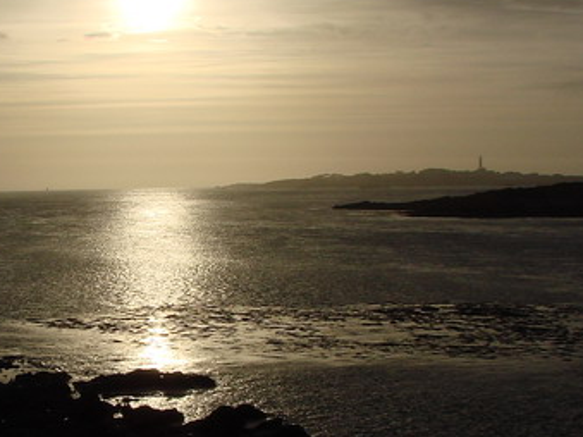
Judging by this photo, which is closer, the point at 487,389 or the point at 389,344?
the point at 487,389

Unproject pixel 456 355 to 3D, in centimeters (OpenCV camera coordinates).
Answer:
(670, 567, 4080)

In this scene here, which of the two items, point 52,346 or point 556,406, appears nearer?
point 556,406

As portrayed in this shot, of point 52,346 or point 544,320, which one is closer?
point 52,346

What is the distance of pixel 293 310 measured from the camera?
5544 centimetres

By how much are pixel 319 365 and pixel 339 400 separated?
5925mm

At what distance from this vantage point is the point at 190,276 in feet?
260

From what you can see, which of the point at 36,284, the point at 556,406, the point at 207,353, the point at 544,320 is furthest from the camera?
the point at 36,284

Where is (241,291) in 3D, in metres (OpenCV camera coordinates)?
(-3.45, 5.08, 66.66)

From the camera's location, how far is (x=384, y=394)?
109ft

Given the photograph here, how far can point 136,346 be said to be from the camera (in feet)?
144

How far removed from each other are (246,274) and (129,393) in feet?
154

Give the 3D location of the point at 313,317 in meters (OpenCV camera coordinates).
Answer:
(1.17, 5.35, 52.34)

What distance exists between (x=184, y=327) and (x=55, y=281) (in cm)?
2763

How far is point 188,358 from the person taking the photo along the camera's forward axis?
40.6 meters

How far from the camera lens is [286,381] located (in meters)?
35.4

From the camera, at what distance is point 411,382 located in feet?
115

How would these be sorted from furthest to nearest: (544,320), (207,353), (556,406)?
(544,320) > (207,353) > (556,406)

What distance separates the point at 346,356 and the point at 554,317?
17.5m

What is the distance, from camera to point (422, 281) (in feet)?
236

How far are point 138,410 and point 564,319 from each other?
3127 cm

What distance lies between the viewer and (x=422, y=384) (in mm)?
34799

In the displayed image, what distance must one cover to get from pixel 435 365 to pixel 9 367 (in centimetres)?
1680
